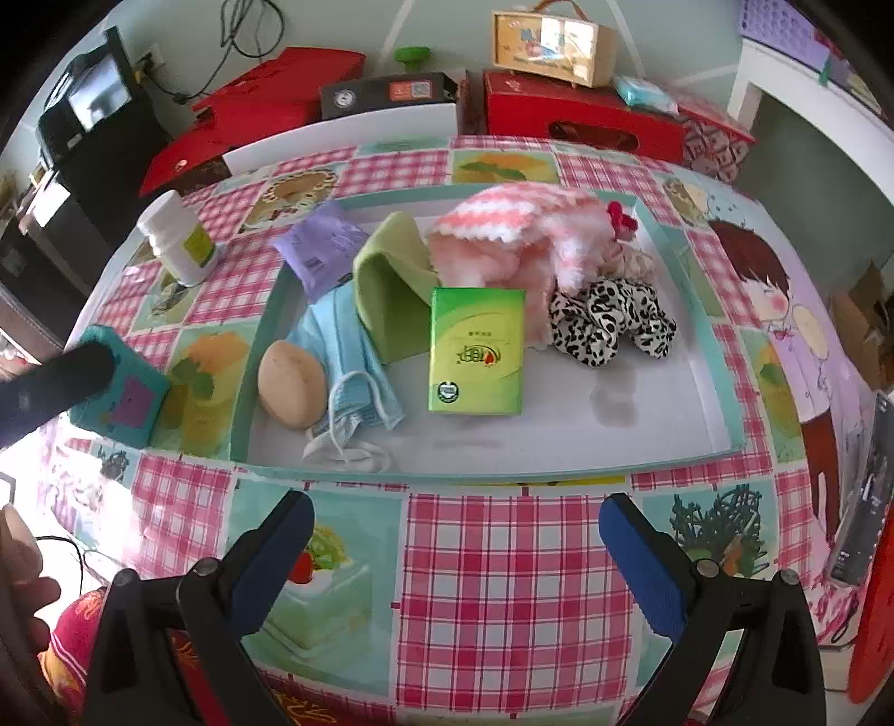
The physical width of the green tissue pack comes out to 0.045 m.
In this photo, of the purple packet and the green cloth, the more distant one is the purple packet.
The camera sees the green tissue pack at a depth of 0.164 m.
